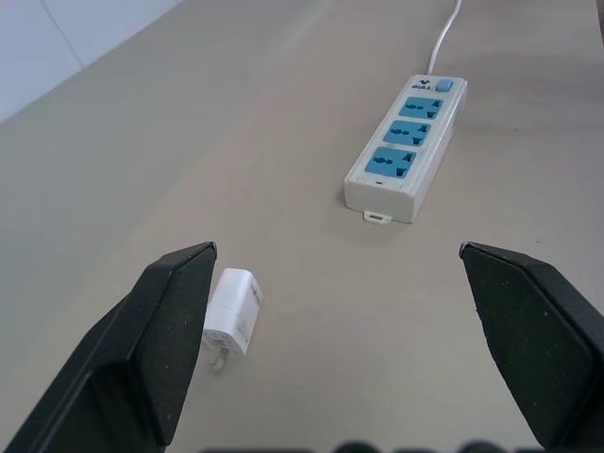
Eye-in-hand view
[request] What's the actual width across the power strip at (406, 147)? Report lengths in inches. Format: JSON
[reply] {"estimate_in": 2.5}
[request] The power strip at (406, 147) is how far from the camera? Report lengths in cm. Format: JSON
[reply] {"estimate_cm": 31.0}
